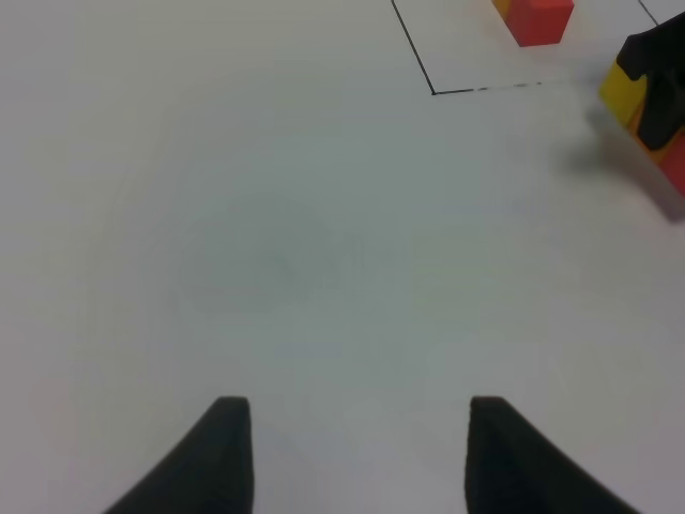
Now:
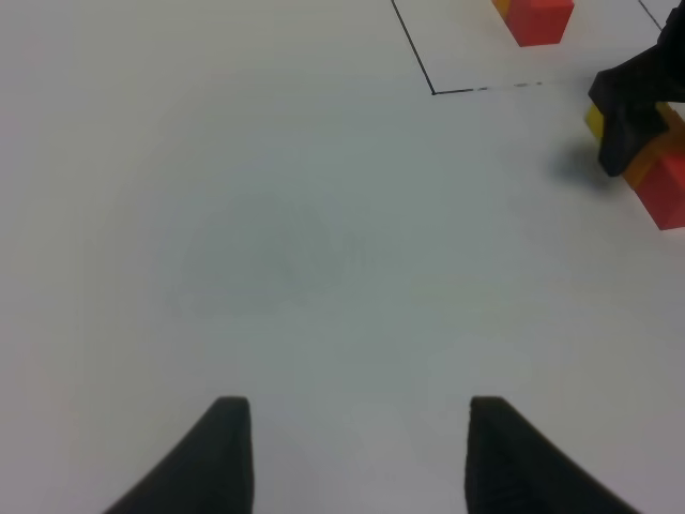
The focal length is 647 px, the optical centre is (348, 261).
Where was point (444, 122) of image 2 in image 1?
[445, 122]
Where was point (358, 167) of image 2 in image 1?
[358, 167]
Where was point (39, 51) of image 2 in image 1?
[38, 54]
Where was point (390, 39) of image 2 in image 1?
[390, 40]
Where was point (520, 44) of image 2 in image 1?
[521, 44]
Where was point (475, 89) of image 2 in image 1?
[476, 89]
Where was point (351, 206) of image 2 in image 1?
[352, 205]
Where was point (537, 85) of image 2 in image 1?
[539, 84]
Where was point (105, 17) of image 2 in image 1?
[104, 20]
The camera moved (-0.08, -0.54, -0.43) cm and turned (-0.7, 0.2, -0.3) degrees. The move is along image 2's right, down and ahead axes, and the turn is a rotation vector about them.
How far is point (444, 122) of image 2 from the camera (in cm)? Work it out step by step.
In image 1: (445, 122)
Lens distortion: small
Without the rotation = (445, 122) rotated by (0.7, -0.2, 0.3) degrees = (444, 114)
Shift in y = 114 - 122 = -8 px, too small to triangulate
Depth ≈ 52.0 cm
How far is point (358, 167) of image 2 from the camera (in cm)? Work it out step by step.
In image 1: (358, 167)
Lens distortion: small
Without the rotation = (358, 167) rotated by (0.7, -0.2, 0.3) degrees = (356, 159)
Shift in y = 159 - 167 = -8 px, too small to triangulate
Depth ≈ 48.1 cm
